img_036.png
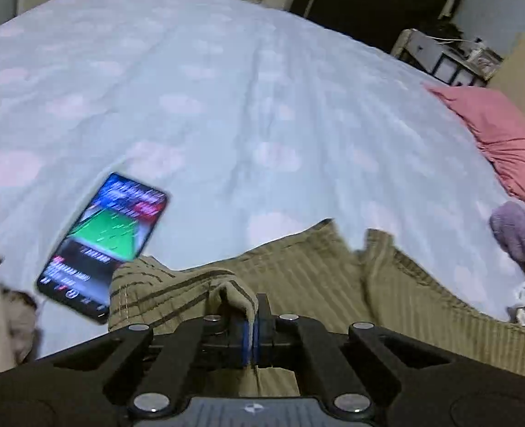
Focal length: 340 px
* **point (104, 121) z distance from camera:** 35.6 centimeters
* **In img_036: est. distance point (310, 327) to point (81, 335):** 17.4 centimeters
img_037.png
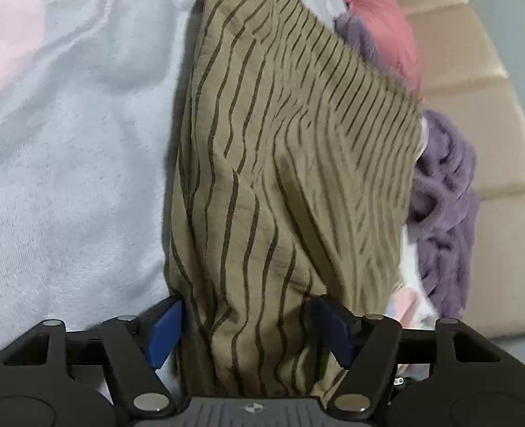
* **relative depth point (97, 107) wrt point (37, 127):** 2.4 centimeters
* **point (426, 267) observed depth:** 75.5 centimeters
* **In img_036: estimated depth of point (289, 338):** 10.2 centimeters
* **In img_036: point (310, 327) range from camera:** 10.0 centimeters
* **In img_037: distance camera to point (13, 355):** 6.7 centimeters
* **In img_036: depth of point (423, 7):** 183.8 centimeters
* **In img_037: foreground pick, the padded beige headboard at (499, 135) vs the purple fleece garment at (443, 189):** The purple fleece garment
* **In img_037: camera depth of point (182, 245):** 14.3 centimeters
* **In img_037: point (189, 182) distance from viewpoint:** 15.1 centimeters
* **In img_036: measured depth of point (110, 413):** 5.1 centimeters
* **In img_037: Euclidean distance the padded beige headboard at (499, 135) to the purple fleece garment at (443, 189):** 66.2 centimeters
